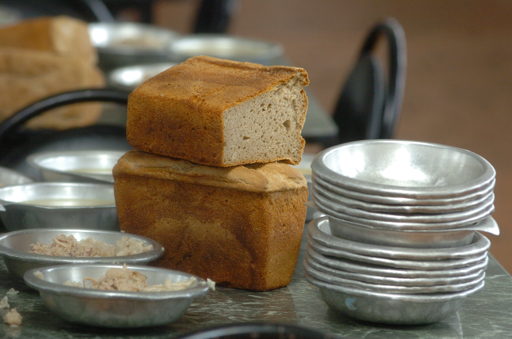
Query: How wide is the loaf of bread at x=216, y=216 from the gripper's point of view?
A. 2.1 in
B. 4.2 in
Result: B
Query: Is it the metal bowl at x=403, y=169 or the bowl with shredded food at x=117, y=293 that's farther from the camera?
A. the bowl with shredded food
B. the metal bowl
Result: B
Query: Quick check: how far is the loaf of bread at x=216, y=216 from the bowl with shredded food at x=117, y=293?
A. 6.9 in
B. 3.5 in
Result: A
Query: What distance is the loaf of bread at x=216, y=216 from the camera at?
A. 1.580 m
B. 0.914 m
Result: B
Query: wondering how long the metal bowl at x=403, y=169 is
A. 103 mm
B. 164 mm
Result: B
